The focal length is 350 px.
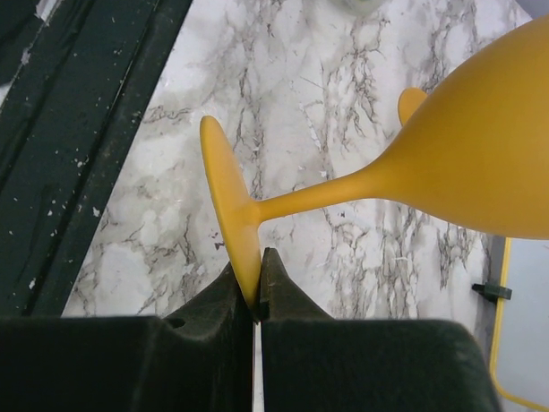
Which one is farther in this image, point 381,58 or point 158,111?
point 381,58

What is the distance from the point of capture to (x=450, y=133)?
113 mm

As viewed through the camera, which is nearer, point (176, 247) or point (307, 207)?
point (307, 207)

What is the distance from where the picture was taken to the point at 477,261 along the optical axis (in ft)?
1.527

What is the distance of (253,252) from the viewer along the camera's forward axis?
11.5 cm

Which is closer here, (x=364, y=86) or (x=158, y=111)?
(x=158, y=111)

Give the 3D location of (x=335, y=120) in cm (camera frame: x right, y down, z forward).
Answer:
(6.5, -9.2, 37.8)

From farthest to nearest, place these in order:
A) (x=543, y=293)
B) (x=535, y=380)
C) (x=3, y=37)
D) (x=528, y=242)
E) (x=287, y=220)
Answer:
(x=528, y=242), (x=543, y=293), (x=535, y=380), (x=287, y=220), (x=3, y=37)

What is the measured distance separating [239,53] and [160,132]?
0.372ft

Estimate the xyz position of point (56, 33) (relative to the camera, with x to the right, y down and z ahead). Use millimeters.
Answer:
(-161, -128, 258)

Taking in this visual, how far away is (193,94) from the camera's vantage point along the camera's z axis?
304 mm

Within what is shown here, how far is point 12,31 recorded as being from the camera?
0.242 metres

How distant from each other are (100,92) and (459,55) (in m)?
0.495

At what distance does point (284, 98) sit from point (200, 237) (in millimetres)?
163

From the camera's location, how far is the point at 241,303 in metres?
0.090

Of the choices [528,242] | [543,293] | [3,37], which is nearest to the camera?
[3,37]

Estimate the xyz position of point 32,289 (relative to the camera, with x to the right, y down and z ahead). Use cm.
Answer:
(-16.0, 5.6, 22.8)

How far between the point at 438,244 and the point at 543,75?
362mm

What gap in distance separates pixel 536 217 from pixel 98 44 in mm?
302

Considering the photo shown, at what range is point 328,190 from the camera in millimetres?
126

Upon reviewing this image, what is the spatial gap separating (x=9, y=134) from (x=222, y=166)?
208mm

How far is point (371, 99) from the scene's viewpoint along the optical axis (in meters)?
0.409

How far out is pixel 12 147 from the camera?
0.768 feet
